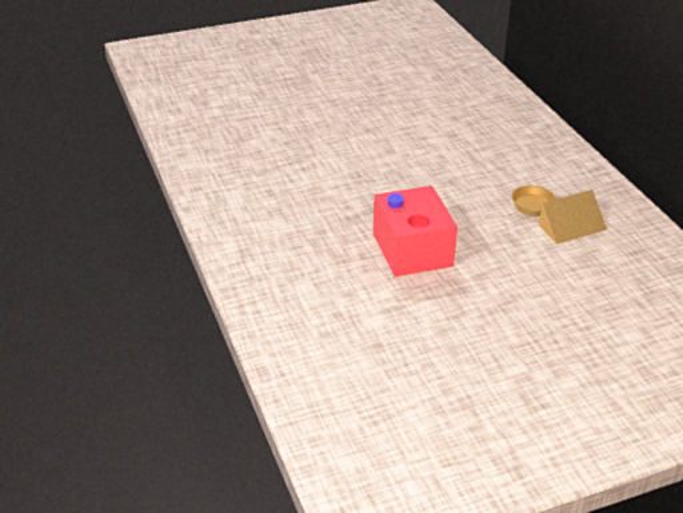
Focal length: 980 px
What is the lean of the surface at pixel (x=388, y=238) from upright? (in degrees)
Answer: 1
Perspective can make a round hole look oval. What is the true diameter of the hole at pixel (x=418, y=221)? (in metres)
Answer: 0.026
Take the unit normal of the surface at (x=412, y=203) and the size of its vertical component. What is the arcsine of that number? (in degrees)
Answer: 90
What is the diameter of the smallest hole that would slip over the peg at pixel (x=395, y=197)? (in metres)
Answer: 0.019
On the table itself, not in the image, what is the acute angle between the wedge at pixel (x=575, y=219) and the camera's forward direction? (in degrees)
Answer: 66
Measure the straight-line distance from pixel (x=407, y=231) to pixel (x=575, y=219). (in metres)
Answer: 0.231
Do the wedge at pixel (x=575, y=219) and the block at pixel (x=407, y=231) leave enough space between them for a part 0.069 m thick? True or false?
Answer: True.
